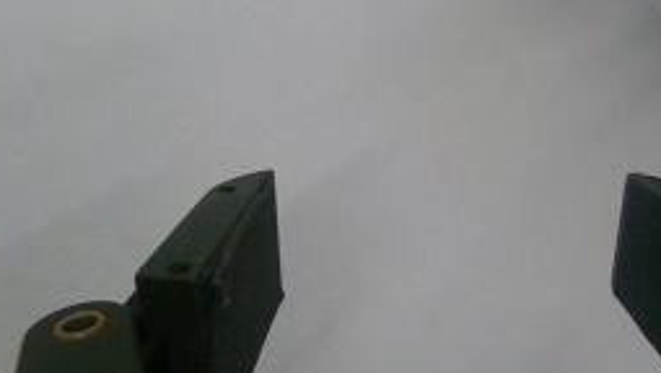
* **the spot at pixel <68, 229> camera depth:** 15.6 centimeters
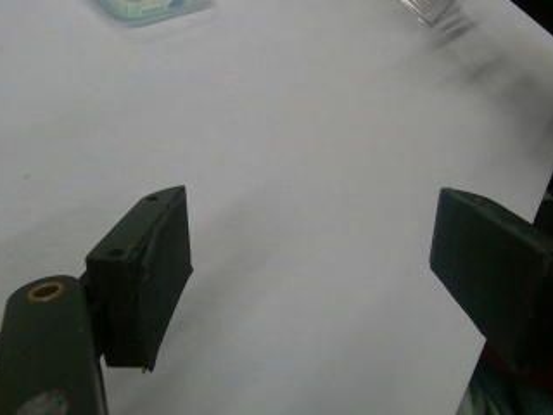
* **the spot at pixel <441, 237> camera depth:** 10.1 centimeters
